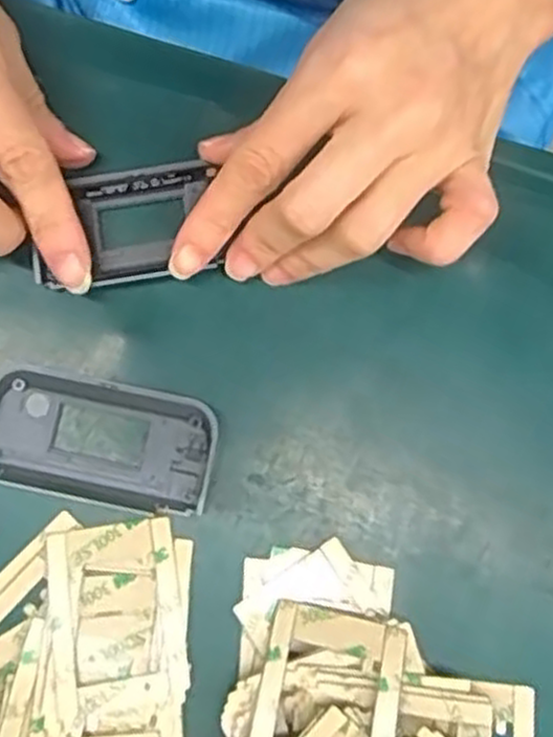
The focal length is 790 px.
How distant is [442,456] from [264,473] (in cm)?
6.0

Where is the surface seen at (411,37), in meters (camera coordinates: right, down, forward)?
(0.040, -0.099, 0.225)

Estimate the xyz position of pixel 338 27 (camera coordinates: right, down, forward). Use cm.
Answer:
(1.9, -10.4, 22.8)

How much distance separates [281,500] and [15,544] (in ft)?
0.286

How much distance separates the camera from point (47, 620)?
256 mm

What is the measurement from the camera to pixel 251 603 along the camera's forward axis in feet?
0.867

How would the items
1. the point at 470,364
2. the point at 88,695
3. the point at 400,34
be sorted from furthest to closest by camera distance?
1. the point at 470,364
2. the point at 88,695
3. the point at 400,34

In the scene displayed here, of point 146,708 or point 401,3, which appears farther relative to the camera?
point 146,708

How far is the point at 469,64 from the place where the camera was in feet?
0.777

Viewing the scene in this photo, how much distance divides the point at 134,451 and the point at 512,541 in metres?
0.127

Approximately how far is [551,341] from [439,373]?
0.042m

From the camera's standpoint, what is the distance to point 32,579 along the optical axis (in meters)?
0.260

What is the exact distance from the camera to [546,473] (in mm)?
277

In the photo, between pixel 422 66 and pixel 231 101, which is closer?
pixel 422 66

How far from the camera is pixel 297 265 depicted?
0.850 feet

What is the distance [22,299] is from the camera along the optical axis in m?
0.274

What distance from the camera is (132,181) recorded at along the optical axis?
0.265 meters

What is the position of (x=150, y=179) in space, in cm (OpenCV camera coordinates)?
(-4.4, -6.6, 26.5)

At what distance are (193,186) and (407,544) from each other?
0.139 m

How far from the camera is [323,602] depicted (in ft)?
0.869

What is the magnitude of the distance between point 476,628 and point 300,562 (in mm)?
59

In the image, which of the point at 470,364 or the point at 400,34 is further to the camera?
the point at 470,364

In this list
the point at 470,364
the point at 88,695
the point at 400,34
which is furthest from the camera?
the point at 470,364
